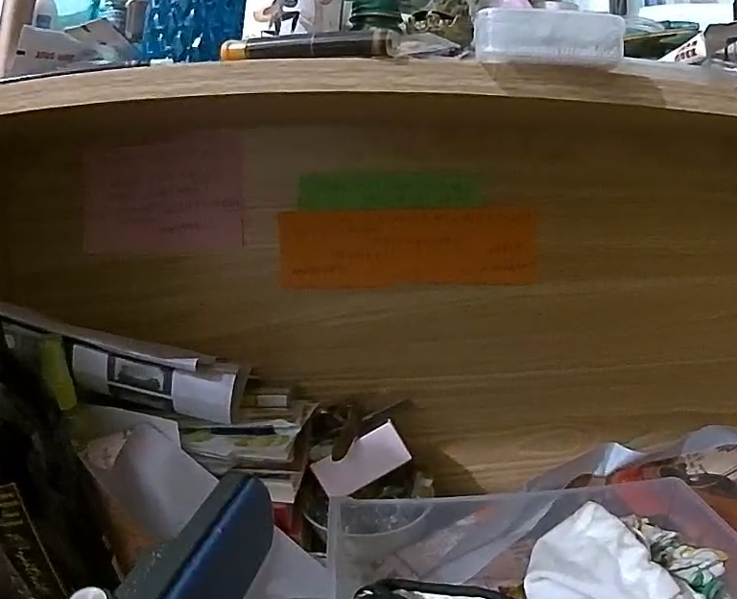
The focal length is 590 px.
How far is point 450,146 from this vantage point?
453mm

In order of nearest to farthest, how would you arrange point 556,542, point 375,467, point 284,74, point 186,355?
1. point 284,74
2. point 556,542
3. point 186,355
4. point 375,467

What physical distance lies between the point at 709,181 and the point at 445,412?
315mm

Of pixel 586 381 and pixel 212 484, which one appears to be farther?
pixel 586 381

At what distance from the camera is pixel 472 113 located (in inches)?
13.01

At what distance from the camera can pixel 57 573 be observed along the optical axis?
27.2 centimetres

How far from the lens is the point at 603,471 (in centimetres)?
51.1

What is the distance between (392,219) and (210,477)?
0.24 m

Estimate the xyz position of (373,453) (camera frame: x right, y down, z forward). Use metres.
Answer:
(0.001, 0.114, 0.430)

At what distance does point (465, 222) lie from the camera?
467mm

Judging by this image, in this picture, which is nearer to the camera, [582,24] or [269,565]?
[582,24]

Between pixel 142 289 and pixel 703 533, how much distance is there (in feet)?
1.55

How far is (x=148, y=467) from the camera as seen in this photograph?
348mm

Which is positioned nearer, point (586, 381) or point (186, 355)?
point (186, 355)

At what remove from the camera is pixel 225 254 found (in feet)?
1.54

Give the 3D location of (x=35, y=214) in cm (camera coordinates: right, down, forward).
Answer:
(-29.8, -7.3, 45.7)

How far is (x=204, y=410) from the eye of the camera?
363 mm

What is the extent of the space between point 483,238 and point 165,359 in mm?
264

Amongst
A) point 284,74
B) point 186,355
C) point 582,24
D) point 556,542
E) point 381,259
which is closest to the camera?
point 582,24

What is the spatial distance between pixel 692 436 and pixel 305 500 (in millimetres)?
371

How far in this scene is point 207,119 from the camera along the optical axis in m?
0.36

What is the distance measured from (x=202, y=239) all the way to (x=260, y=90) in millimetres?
248

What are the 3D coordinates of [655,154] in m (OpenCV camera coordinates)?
(0.241, -0.128, 0.451)
